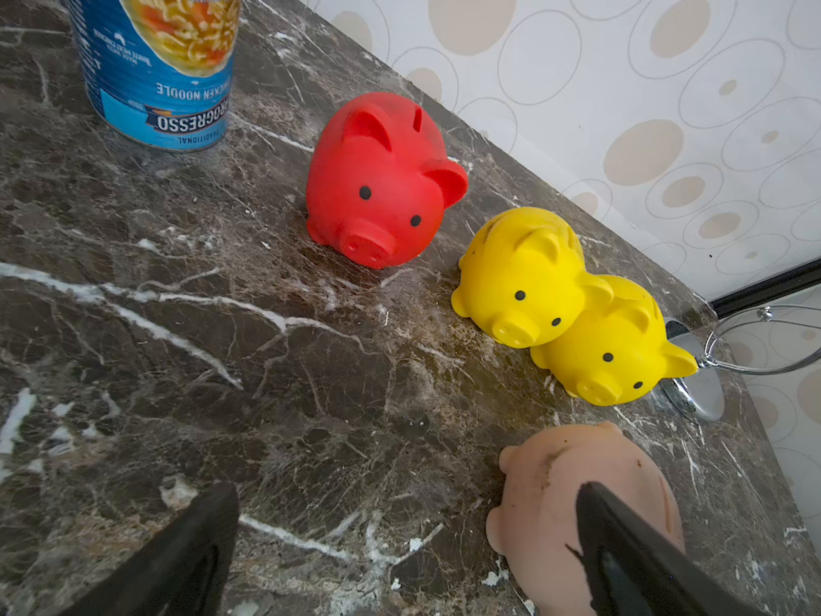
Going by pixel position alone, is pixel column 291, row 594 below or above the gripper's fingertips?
below
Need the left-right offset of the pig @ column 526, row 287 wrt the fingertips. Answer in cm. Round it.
9 cm right
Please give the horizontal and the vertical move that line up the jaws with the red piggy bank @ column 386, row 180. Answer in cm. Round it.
1 cm left, 6 cm up
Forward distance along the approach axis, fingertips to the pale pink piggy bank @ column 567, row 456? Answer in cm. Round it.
approx. 9 cm
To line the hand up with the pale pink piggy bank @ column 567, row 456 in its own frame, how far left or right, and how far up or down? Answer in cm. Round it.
10 cm right, 9 cm down
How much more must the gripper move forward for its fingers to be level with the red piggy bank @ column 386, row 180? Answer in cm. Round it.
approx. 15 cm
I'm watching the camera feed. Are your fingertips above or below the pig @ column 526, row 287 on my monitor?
below
